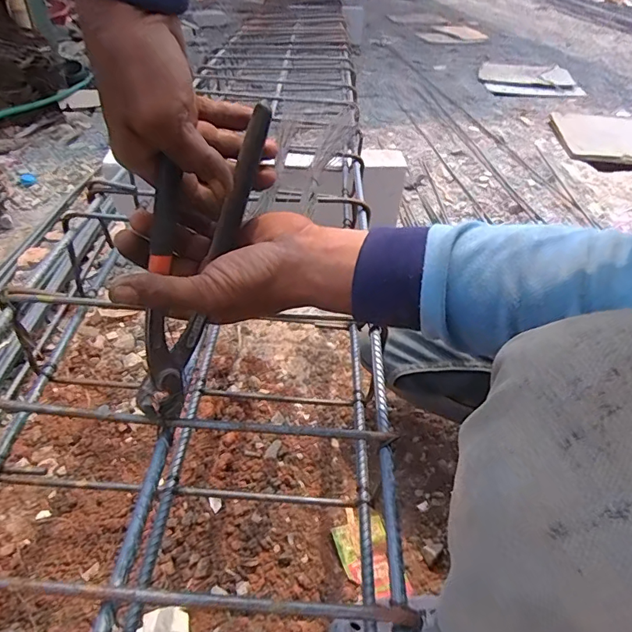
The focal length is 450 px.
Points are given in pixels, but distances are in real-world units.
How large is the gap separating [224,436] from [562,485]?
553 mm

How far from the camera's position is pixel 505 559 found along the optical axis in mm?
146

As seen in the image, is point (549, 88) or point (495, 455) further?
point (549, 88)

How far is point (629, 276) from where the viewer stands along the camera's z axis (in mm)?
222

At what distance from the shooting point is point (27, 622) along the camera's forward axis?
0.47 m

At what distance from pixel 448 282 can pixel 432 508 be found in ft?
1.36

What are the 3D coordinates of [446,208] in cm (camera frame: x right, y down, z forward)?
(33.3, -27.5, 116.5)

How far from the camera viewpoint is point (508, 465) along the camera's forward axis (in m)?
0.15

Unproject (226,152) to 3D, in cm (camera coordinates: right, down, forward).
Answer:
(-6.4, -11.8, 32.8)

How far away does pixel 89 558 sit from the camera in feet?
1.68

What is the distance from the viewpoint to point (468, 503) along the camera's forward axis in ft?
0.54

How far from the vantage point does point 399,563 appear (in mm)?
271

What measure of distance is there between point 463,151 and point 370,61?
115.5cm

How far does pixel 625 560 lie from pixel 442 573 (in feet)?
1.50

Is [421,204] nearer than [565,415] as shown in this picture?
No

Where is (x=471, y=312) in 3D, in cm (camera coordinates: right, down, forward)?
(8.9, -0.2, 26.0)

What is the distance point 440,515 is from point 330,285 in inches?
16.42

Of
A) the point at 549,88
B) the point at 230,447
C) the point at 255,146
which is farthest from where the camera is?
the point at 549,88

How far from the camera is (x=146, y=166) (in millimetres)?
279

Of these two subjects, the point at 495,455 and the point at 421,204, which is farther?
the point at 421,204

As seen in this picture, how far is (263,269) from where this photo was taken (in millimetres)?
285

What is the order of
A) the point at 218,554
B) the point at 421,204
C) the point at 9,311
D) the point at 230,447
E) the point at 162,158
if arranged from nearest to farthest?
the point at 162,158
the point at 9,311
the point at 218,554
the point at 230,447
the point at 421,204

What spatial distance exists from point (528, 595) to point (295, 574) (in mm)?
415
